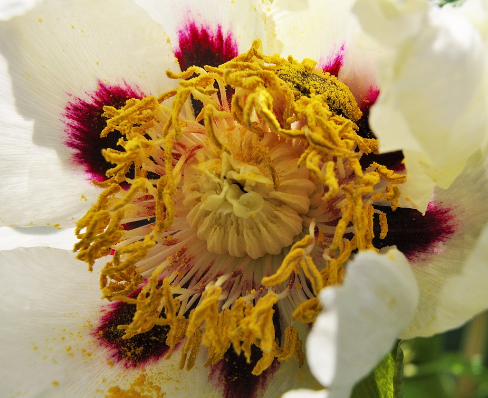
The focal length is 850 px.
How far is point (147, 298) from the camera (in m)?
0.156
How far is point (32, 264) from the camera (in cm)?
16.6
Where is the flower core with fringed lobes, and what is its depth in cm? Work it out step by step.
Position in the image: (236, 204)
Edge pixels: (130, 336), (331, 77)
Span in pixels = √((331 − 130)² + (336 − 77)²) = 328 px
Real span ≈ 6.2 cm
Depth = focal length × real span ÷ span in pixels = 850 × 6.2 ÷ 328 = 16.1 cm
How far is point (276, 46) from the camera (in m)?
0.174
